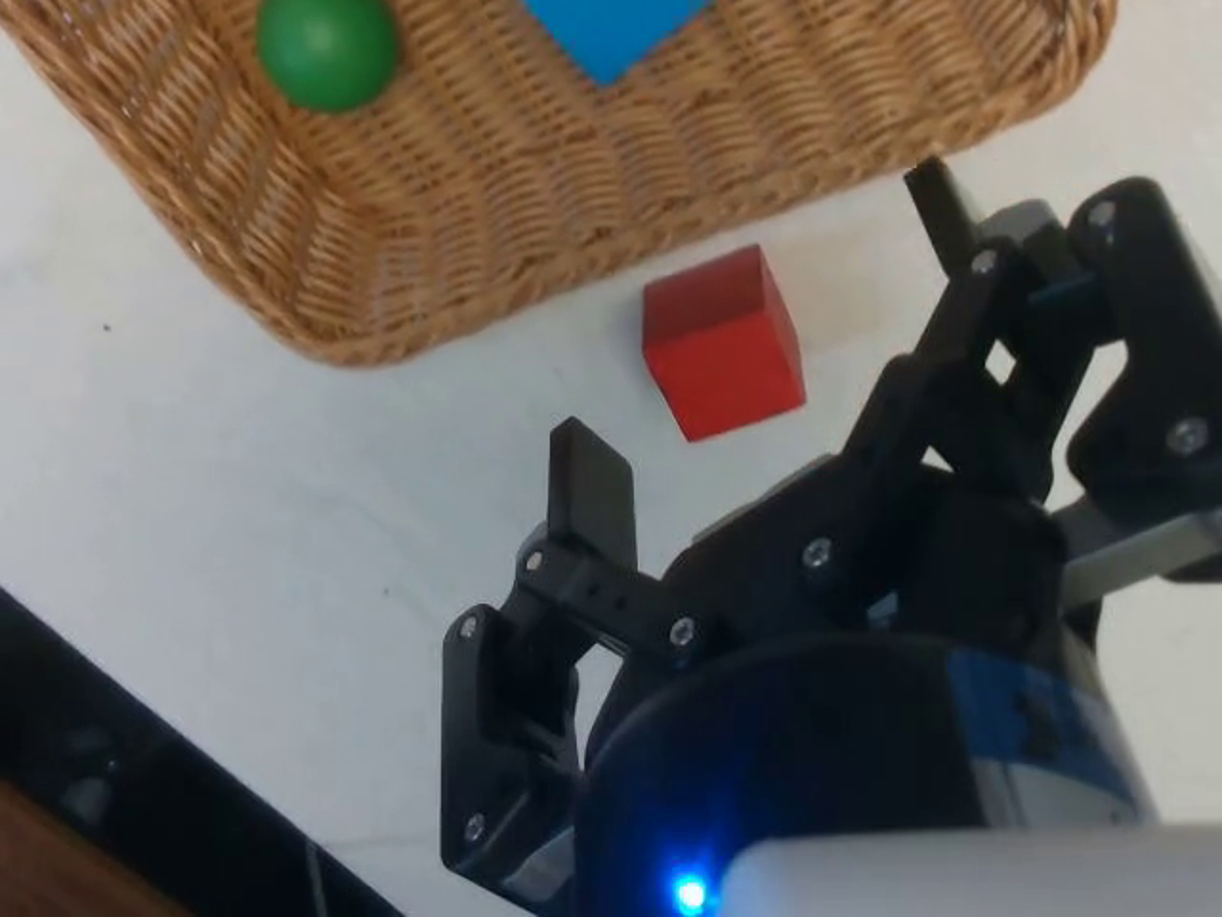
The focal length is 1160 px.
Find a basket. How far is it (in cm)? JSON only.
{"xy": [379, 230], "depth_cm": 43.4}
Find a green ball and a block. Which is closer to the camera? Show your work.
Green ball: pixel (329, 52), depth ~ 35.3 cm
Block: pixel (722, 354), depth ~ 42.7 cm
Comparison: 35.3 < 42.7
Answer: green ball
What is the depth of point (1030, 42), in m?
0.349
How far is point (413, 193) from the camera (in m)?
0.427
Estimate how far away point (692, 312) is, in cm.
43.4
